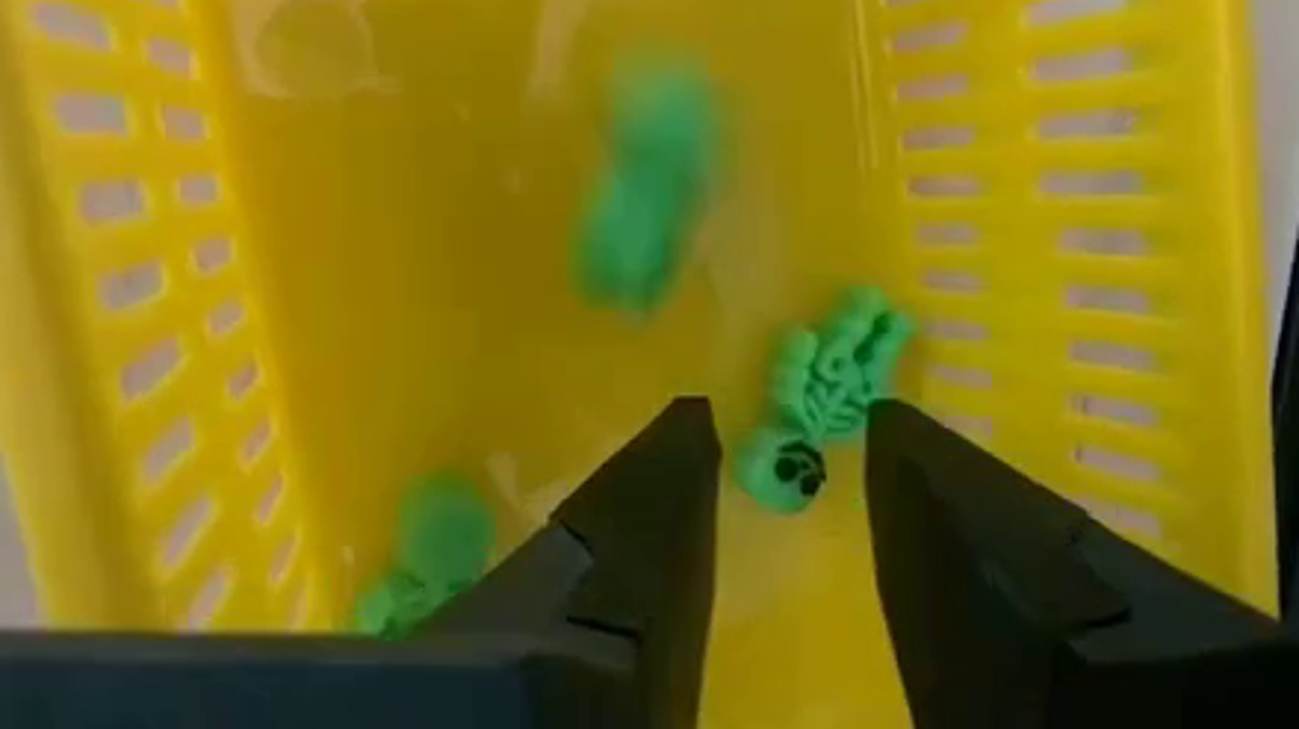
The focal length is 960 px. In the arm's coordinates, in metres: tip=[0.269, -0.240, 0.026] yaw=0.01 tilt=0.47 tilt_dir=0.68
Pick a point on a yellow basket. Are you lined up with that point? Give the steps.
Yellow basket: at (90, 275)
Where the gripper would land: (694, 397)
Gap right in the image ≈ -0.067 m
Gap up in the image ≈ 0.022 m
Image right, in the arm's axes = (cos(yaw), sin(yaw)) = (cos(0.01), sin(0.01)) = (1.000, 0.010)
Image up, in the arm's axes = (-sin(yaw), cos(yaw)) = (-0.010, 1.000)
Move = gap right × image right + gap up × image up = -0.067 × (1.000, 0.010) + 0.022 × (-0.010, 1.000) = (-0.067, 0.021) m
New position = tip + move = (0.269, -0.240) + (-0.067, 0.021) = (0.202, -0.219) m
Distance to move = √((-0.067)² + 0.021²) = 0.070 m
Lined up (within 0.02 m)? 0.070 ≥ 0.02, so no
